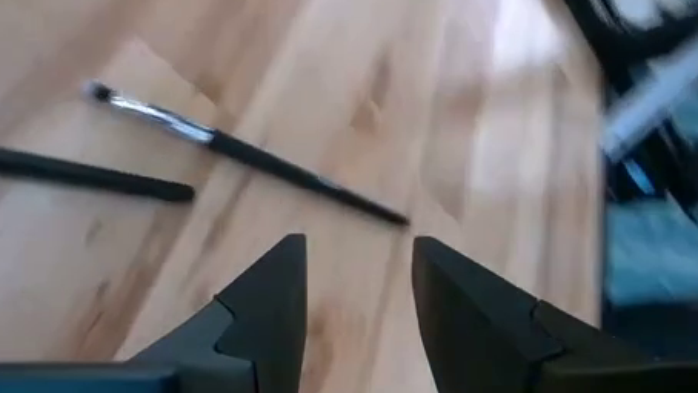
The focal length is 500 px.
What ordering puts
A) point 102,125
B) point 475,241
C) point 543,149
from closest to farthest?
1. point 102,125
2. point 475,241
3. point 543,149

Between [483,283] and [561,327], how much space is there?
16mm

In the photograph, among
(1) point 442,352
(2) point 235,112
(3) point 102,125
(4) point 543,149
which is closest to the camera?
(1) point 442,352

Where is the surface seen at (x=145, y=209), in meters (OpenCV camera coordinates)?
(-0.056, 0.004, 0.135)

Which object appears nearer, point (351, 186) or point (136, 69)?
point (136, 69)

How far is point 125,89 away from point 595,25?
17.58 inches

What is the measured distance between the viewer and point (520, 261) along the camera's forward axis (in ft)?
0.94

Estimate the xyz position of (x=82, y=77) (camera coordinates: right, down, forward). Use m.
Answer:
(-0.071, -0.032, 0.127)

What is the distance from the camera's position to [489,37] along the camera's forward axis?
30.7 cm

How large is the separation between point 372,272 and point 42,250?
4.63 inches

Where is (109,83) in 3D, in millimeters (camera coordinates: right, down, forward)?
(-66, -31, 132)

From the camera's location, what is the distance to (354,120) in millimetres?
204

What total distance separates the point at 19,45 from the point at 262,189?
0.08 m

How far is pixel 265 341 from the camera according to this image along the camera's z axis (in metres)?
0.06

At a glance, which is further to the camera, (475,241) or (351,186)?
(475,241)

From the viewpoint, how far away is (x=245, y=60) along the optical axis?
0.550 feet

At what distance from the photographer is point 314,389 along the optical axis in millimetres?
168

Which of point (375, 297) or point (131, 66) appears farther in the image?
point (375, 297)

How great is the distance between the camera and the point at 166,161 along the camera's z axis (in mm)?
141

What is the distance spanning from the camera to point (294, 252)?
9.4 centimetres

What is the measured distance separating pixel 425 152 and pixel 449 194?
2.5 centimetres

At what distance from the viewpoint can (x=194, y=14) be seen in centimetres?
15.5
